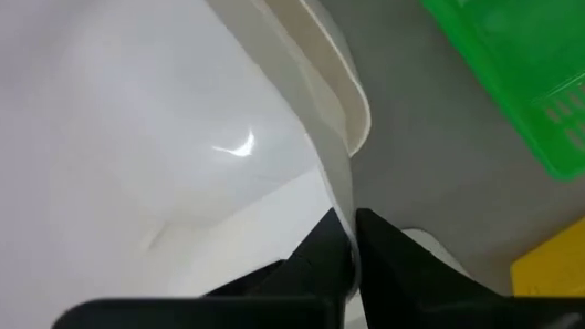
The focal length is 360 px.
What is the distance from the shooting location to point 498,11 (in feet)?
0.678

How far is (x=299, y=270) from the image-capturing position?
67 millimetres

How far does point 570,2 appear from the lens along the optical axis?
19.9cm

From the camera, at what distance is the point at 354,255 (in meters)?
0.090

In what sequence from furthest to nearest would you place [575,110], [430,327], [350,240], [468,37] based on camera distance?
[575,110]
[468,37]
[350,240]
[430,327]

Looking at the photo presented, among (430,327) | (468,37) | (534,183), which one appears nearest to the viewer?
(430,327)

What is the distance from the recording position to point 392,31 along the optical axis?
22.2 cm

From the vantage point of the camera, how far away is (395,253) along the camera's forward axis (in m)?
0.074

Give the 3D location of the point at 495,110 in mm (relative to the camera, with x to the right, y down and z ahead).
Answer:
(144, -38, 242)

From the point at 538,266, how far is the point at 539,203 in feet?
0.180

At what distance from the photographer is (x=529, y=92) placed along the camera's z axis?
0.229m

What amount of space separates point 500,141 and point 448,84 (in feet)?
0.208

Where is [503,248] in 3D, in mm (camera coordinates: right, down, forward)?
(191, 76, 310)

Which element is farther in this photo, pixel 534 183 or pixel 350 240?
pixel 534 183

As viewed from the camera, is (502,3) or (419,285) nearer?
(419,285)

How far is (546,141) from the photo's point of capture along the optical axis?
20.4 centimetres

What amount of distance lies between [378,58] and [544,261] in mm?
223

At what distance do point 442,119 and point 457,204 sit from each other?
8.2 cm

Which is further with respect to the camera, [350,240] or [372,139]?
[372,139]

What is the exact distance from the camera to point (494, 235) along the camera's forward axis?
0.995ft

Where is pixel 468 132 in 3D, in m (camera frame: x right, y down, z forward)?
(0.129, -0.023, 0.253)

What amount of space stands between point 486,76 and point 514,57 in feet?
0.223
